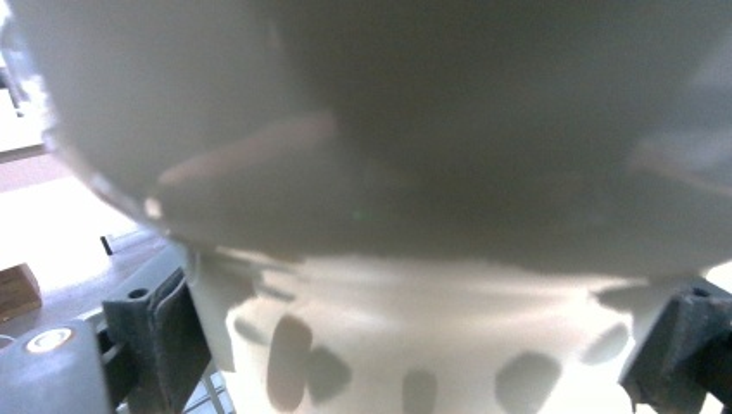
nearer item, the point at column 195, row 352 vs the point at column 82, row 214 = point at column 195, row 352
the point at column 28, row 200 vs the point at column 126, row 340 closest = point at column 126, row 340
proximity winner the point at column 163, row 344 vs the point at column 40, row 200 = point at column 163, row 344
